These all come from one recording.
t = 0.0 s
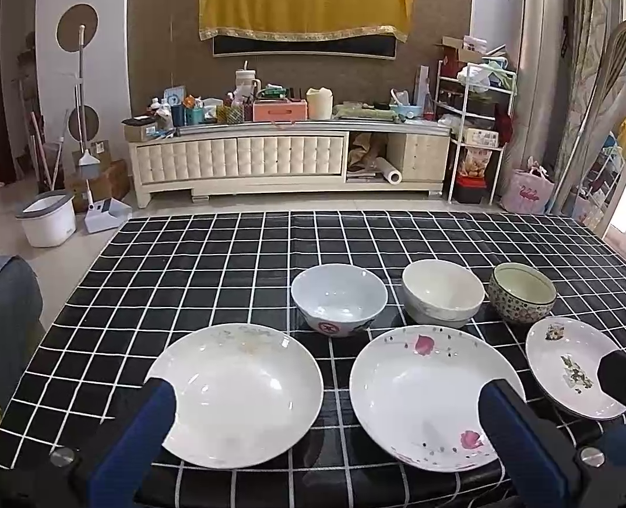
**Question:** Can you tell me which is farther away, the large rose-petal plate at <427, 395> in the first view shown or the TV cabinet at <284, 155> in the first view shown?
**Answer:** TV cabinet

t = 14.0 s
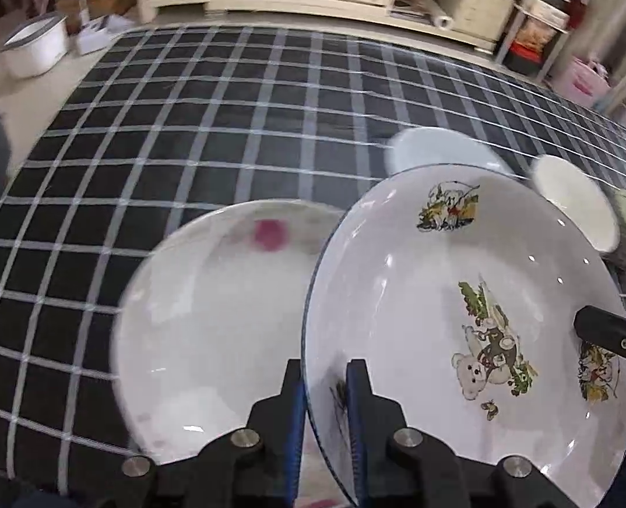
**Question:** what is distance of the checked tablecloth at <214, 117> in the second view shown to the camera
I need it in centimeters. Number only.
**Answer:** 31.8

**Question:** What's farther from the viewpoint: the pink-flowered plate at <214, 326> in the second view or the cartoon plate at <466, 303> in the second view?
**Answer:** pink-flowered plate

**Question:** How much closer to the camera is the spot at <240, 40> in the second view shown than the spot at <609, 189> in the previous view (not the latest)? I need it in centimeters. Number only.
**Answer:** 160.0

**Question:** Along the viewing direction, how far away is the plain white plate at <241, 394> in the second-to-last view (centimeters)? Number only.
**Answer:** 33.0

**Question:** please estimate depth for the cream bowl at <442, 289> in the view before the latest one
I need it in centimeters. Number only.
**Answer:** 45.9

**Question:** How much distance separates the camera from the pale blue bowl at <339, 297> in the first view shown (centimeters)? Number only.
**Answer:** 44.0

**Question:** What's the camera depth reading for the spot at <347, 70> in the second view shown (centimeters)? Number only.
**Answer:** 39.4

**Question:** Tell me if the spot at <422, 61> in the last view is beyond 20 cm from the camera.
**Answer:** yes

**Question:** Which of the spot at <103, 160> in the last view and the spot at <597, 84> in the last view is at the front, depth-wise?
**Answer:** spot at <103, 160> in the last view

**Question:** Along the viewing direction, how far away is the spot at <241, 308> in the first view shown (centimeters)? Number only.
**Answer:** 45.5

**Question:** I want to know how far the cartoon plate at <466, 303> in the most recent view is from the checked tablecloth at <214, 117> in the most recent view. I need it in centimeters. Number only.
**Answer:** 28.1

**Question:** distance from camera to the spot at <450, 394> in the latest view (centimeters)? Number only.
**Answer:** 13.0

